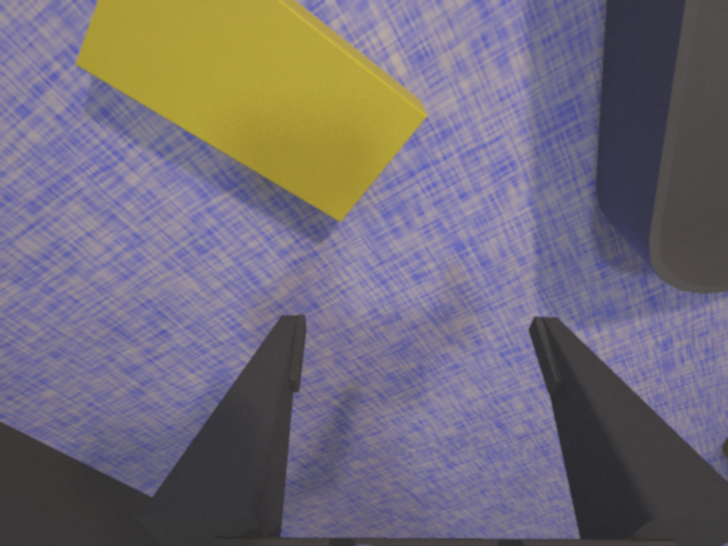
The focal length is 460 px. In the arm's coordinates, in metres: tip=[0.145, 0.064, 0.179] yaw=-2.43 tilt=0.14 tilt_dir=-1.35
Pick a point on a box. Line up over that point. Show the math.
Box: pixel (258, 89)
Where the gripper would land: (384, 167)
Gap right in the picture ≈ -0.052 m
Gap up in the picture ≈ 0.045 m
Picture right, in the arm's axes = (cos(yaw), sin(yaw)) = (cos(-2.43), sin(-2.43)) = (-0.757, -0.653)
Picture up, in the arm's axes = (-sin(yaw), cos(yaw)) = (0.653, -0.757)
Move = gap right × picture right + gap up × picture up = -0.052 × (-0.757, -0.653) + 0.045 × (0.653, -0.757) = (0.069, 0.000) m
Target = tip + move = (0.145, 0.064) + (0.069, 0.000) = (0.214, 0.064) m
Distance to move = √(0.069² + 0.000²) = 0.069 m
Lined up before moving (within 0.02 m)? 0.069 ≥ 0.02, so no
